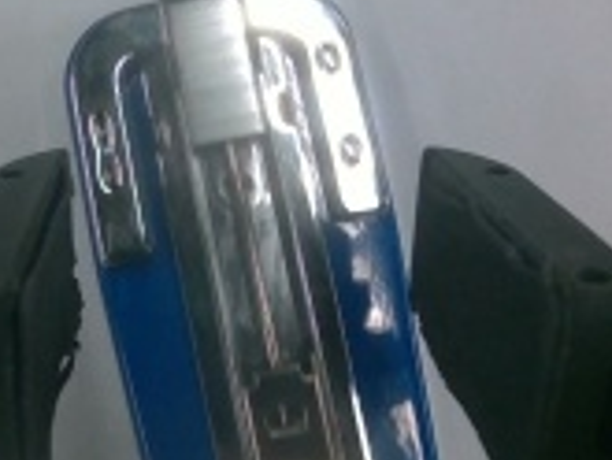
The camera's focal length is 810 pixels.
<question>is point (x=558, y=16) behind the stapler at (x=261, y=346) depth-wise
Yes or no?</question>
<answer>Yes</answer>
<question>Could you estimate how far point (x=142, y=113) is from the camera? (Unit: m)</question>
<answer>0.141 meters</answer>
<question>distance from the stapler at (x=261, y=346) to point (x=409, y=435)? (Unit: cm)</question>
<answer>3.4 centimeters</answer>
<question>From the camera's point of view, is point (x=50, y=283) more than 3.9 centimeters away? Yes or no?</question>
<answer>Yes</answer>
